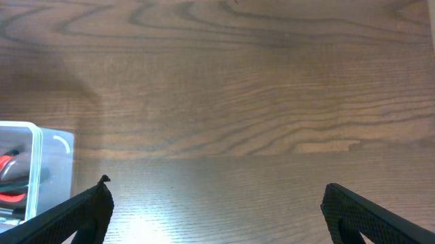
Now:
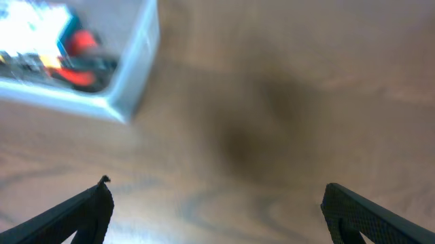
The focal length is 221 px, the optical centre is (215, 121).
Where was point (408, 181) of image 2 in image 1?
[310, 232]
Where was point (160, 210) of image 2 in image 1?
out of view
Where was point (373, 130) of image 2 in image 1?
[281, 189]
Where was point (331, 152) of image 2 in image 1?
[241, 219]
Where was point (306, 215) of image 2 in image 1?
out of view
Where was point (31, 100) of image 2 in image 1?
out of view
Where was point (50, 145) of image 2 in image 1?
out of view
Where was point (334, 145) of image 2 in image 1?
[244, 211]
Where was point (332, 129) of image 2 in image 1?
[242, 197]
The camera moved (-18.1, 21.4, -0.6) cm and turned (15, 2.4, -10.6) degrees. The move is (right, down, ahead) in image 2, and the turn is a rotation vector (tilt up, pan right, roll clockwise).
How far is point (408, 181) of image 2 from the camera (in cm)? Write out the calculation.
Same point in image 1: (310, 232)
Lens distortion: small
Corrected for the turn = (310, 232) rotated by (-15, -2.4, 10.6) degrees = (286, 334)
Shift in y = 334 − 181 = 153 px
Pixels from centre = 334 − 121 = 213 px
Depth = (focal length × move down − pixels from centre × move ahead) ÷ shift = (221 × 21.4 − 213 × (-0.6)) ÷ 153 = (4729.4 − (-127.8)) ÷ 153 = 4857.2 ÷ 153 = 31.7 cm
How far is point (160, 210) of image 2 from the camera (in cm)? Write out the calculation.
Same point in image 1: out of view, so can't triangulate
Depth ≈ 27.7 cm
